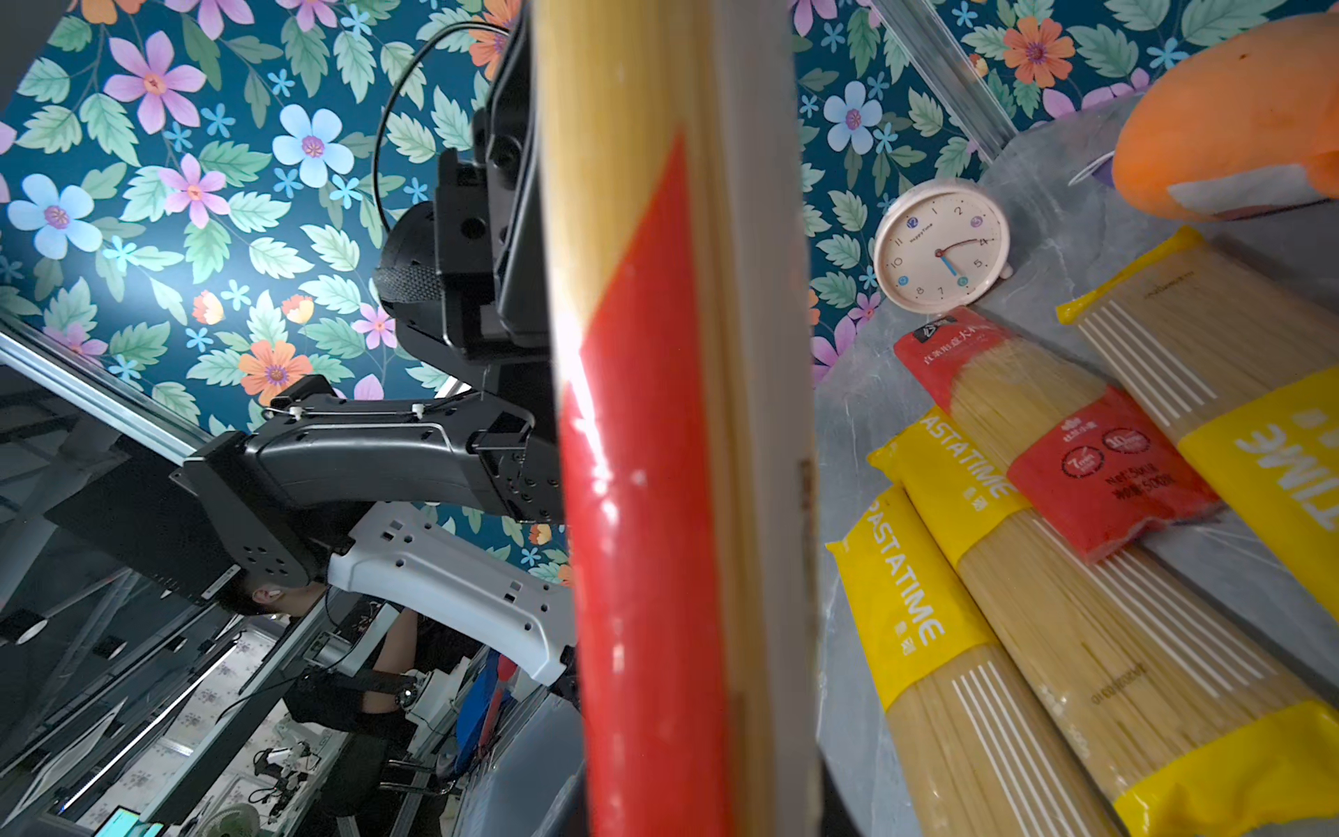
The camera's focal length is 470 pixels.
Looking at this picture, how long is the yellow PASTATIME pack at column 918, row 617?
around 0.123 m
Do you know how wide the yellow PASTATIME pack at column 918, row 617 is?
around 0.079 m
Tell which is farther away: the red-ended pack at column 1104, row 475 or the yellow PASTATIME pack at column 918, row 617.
the yellow PASTATIME pack
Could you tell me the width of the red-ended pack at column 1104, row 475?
around 0.086 m
